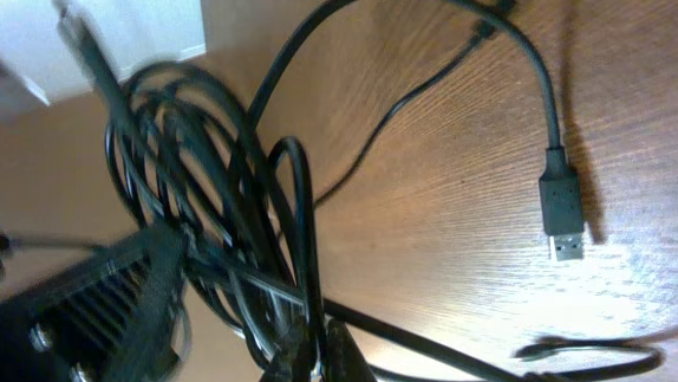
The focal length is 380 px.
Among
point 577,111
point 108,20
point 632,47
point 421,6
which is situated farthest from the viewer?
point 108,20

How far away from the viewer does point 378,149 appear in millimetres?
312

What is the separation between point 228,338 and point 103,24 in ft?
2.17

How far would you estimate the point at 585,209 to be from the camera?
0.539ft

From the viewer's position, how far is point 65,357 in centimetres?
13.5

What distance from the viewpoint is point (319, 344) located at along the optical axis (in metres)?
0.08

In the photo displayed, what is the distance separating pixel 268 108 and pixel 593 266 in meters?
0.49

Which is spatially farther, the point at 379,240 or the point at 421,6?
the point at 379,240

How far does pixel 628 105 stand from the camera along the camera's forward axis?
5.27 inches

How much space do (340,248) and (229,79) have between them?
0.47 metres

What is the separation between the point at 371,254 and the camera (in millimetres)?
429

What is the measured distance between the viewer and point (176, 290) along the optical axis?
151mm

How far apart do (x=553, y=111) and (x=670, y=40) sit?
0.04m

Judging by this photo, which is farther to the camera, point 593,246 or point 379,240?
point 379,240

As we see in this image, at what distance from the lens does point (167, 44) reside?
0.82 meters

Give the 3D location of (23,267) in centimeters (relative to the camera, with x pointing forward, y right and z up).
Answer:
(73.7, -63.6, -15.5)

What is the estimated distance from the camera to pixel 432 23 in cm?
20.1

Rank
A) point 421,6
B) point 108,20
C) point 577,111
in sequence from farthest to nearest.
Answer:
point 108,20
point 421,6
point 577,111

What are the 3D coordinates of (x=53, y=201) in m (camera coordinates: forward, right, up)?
(0.779, -0.603, -0.022)

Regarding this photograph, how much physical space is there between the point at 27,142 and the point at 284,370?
3.225 ft

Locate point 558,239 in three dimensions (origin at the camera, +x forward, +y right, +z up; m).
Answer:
(0.171, 0.096, -0.021)

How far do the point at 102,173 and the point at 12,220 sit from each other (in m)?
0.19

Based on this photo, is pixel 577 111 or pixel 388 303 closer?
pixel 577 111
